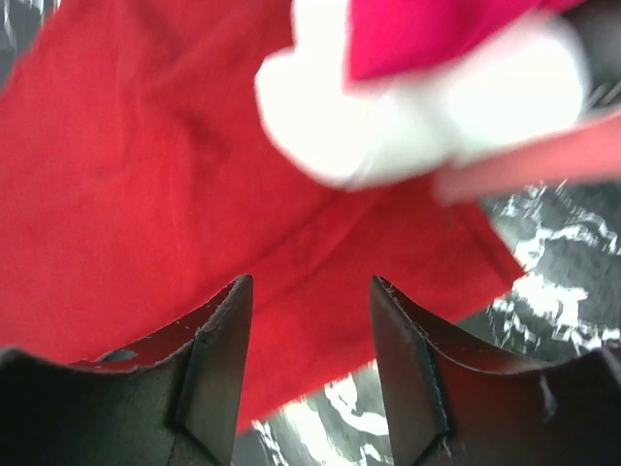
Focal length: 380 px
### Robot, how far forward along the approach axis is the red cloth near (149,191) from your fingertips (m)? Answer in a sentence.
It's 0.130 m.

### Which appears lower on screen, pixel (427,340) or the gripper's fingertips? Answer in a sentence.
In the picture, pixel (427,340) appears lower than the gripper's fingertips.

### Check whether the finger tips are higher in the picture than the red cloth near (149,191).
No.

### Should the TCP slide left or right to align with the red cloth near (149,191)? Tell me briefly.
left

